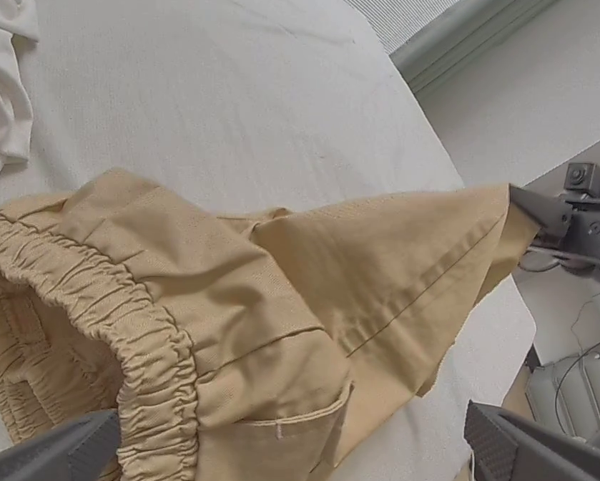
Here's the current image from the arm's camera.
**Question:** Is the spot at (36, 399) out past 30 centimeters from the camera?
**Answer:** no

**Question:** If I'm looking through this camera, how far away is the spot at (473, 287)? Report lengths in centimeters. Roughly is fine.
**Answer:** approx. 24 centimeters

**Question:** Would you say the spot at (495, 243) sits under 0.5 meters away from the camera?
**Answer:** yes

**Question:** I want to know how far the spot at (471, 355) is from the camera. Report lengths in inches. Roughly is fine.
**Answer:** approx. 23 inches

